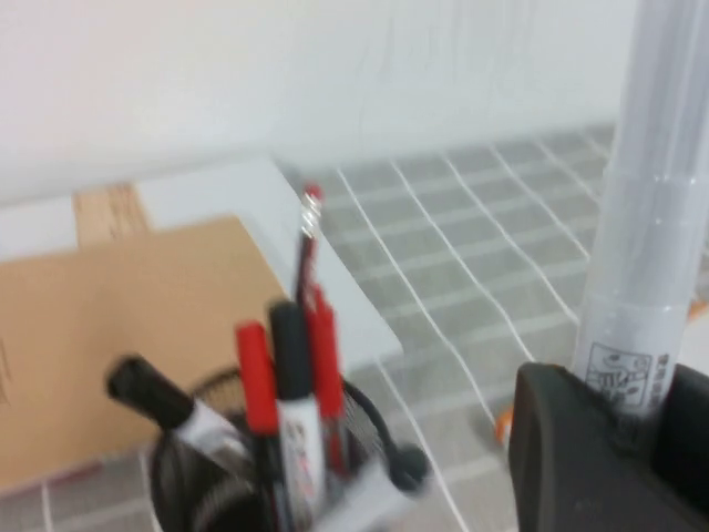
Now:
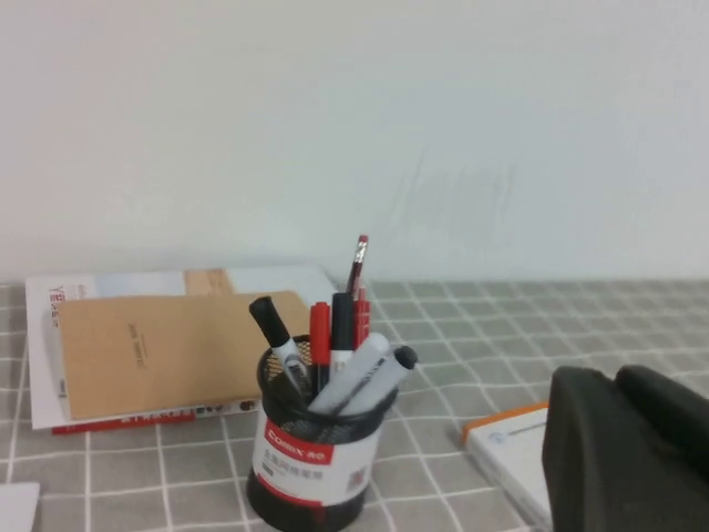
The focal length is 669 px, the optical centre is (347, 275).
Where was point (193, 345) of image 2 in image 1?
[83, 344]
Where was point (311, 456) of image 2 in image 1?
out of view
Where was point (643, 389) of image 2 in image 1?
on the gripper
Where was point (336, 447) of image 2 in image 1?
out of view
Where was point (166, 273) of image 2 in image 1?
[47, 205]
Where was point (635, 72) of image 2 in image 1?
out of view
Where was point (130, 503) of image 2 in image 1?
out of view
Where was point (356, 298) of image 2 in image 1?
[310, 306]
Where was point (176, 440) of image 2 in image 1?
[75, 509]
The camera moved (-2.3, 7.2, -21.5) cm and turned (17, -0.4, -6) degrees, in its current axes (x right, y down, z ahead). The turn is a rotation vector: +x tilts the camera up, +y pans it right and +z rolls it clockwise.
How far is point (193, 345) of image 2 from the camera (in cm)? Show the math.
Same point in image 1: (83, 344)
Lens distortion: small
Corrected for the turn = (83, 344) rotated by (-17, 0.4, 6) degrees = (52, 525)
Parallax in y = 525 - 345 = 180 px
Pixels from centre = 525 - 275 = 250 px
Depth = (focal length × move down - pixels from centre × move ahead) / parallax = (669 × 7.2 - 250 × (-21.5)) / 180 = (4816.8 - (-5375)) / 180 = 10191.8 / 180 = 56.6 cm
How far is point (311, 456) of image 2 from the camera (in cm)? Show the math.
Same point in image 1: out of view, so can't triangulate
Estimated depth ≈ 41.7 cm
